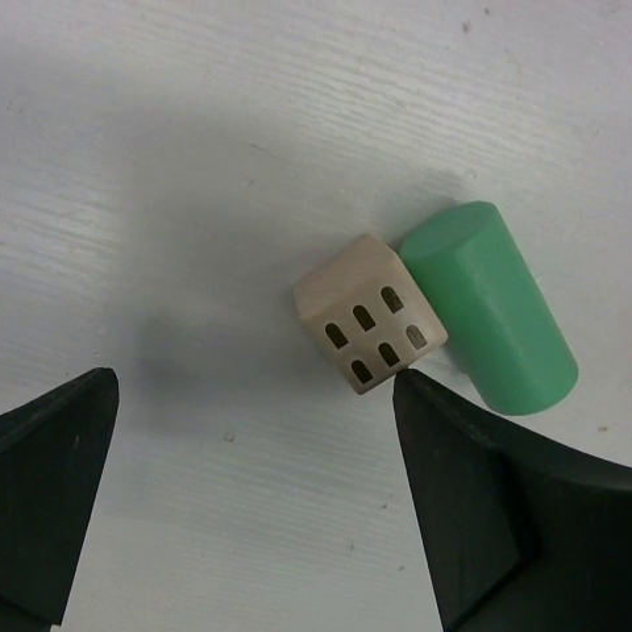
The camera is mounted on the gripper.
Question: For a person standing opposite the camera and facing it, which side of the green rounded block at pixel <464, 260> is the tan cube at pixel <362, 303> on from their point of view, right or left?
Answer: Right

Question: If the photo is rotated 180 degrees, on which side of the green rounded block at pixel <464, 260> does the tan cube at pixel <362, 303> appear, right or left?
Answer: Right

